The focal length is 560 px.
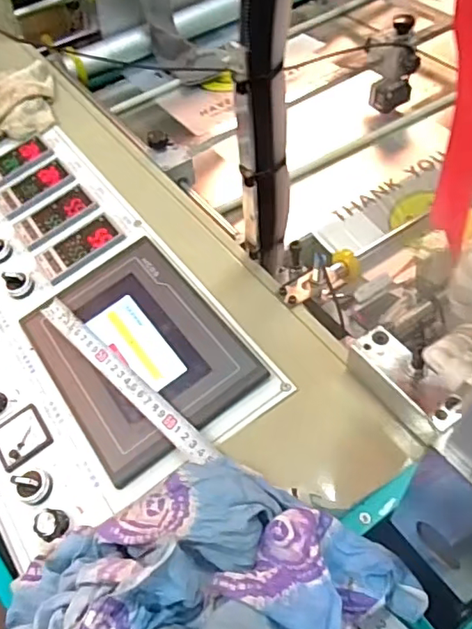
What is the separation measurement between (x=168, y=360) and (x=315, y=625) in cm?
26.3

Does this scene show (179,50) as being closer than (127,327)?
No

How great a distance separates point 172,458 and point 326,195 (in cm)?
47.1

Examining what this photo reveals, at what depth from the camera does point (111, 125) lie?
2.468 feet

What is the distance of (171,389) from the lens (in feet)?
1.61

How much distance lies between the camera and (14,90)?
74.4cm

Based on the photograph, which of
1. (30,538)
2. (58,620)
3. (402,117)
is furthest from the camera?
(402,117)

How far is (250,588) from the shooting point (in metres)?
0.33

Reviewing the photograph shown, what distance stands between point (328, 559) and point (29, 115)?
0.66m

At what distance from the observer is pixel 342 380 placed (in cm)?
48.7

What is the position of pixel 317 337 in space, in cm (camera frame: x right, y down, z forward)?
(7.6, 2.2, 51.6)

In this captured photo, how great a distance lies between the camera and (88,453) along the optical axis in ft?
1.59

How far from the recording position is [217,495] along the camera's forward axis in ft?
1.26

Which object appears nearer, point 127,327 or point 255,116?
point 255,116

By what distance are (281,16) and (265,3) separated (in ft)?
0.07

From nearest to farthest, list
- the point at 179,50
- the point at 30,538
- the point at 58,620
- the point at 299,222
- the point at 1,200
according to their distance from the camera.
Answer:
the point at 58,620 → the point at 30,538 → the point at 1,200 → the point at 299,222 → the point at 179,50

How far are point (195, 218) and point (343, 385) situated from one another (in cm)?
26.5

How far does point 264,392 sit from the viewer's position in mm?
481

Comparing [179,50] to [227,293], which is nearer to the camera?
[227,293]

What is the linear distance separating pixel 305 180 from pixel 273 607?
613 mm

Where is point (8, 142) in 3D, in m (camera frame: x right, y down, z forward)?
(-0.297, -0.224, 0.728)

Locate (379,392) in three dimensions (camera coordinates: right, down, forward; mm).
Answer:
(122, 67, 473)

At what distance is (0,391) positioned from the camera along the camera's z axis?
52.3 centimetres
